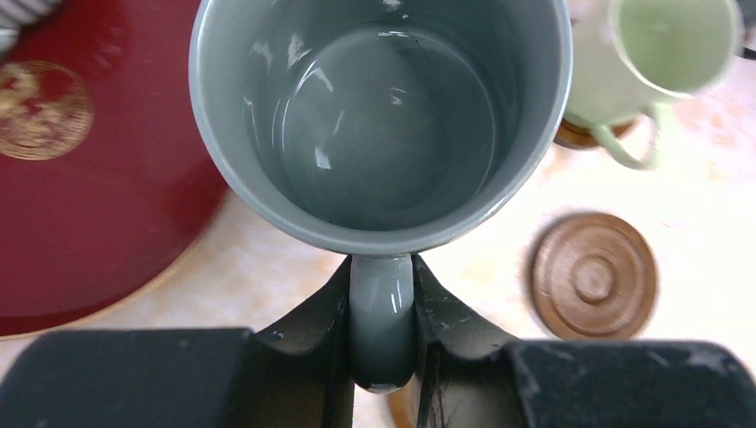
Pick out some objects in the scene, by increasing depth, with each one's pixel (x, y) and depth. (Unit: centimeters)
- dark red round tray: [108, 176]; 26.8 cm
- light green mug: [633, 58]; 28.4 cm
- brown wooden coaster: [594, 275]; 31.3 cm
- brown wooden coaster: [570, 135]; 31.4 cm

